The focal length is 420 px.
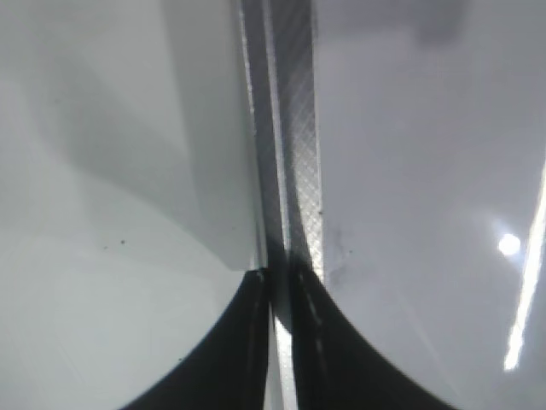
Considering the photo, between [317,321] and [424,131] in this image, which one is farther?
[424,131]

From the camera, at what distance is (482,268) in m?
0.201

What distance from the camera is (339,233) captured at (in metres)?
0.179

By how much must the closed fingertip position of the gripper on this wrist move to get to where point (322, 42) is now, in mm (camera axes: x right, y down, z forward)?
(14, -82, 23)

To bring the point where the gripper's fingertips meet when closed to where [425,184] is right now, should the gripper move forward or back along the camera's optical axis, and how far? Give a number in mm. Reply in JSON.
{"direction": "forward", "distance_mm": 54}

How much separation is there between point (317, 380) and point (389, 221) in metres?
0.118

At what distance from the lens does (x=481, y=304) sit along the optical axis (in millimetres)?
212

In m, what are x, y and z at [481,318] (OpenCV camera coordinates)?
(0.106, 0.065, 0.216)

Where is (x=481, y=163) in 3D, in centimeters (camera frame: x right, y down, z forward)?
(8.7, -1.1, 17.6)

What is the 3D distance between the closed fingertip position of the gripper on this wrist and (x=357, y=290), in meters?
0.083

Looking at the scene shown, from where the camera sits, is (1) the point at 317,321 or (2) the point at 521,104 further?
(2) the point at 521,104

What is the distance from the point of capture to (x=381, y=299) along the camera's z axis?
198mm

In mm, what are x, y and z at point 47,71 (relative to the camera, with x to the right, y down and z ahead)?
(-67, -35, 126)

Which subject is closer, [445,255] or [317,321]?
[317,321]

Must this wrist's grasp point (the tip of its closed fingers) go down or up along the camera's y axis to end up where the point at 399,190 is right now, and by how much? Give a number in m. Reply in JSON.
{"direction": "up", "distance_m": 0.032}

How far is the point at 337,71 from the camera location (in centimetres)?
14.9

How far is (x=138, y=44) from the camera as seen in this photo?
0.126m

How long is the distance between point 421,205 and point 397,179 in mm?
18

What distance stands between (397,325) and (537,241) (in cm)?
7.7

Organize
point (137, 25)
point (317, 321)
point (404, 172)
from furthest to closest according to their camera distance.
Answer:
point (404, 172) → point (137, 25) → point (317, 321)

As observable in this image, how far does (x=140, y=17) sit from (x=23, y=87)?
1.62 inches

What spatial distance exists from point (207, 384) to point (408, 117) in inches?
5.00

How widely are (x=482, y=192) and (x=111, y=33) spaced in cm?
15.6

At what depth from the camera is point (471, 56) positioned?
6.10 inches

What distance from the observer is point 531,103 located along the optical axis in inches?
6.58

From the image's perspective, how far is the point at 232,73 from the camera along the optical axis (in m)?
0.133

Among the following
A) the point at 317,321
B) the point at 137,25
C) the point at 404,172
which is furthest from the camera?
the point at 404,172
